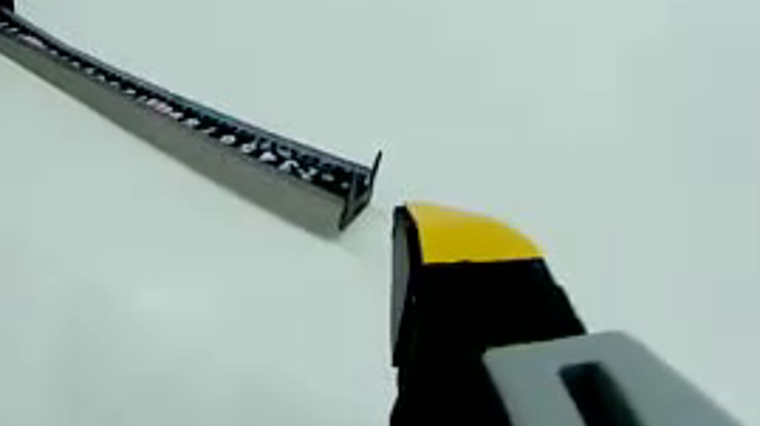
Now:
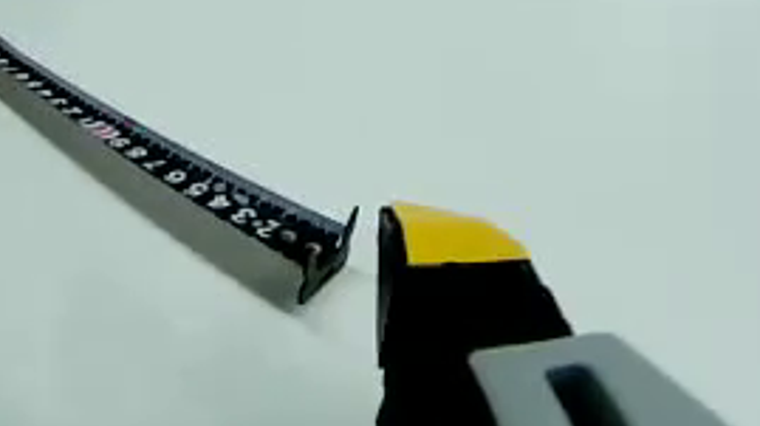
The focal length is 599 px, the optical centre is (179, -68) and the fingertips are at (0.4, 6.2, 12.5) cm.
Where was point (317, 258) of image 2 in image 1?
[355, 192]
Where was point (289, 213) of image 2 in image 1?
[325, 161]
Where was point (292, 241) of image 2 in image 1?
[331, 181]
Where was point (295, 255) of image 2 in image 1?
[336, 190]
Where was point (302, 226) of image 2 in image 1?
[336, 171]
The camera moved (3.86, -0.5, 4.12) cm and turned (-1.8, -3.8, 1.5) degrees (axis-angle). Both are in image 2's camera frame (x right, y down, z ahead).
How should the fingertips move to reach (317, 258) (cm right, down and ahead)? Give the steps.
In image 1: (355, 192)
Lens distortion: too large to triangulate
Depth ≈ 14.6 cm
Right of the camera ≈ 3.9 cm
Down from the camera ≈ 9.1 cm
From the fingertips = (right, down, depth) - fingertips = (3.9, 9.1, 14.6) - (0.4, 6.2, 12.5) = (3.5, 2.9, 2.1) cm
Would closing now pinch that exact spot? no
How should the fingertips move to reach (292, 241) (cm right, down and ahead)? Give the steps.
In image 1: (331, 181)
Lens distortion: too large to triangulate
Depth ≈ 15.3 cm
Right of the camera ≈ 3.2 cm
Down from the camera ≈ 8.8 cm
From the fingertips = (right, down, depth) - fingertips = (3.2, 8.8, 15.3) - (0.4, 6.2, 12.5) = (2.8, 2.6, 2.8) cm
Would closing now pinch that exact spot? no
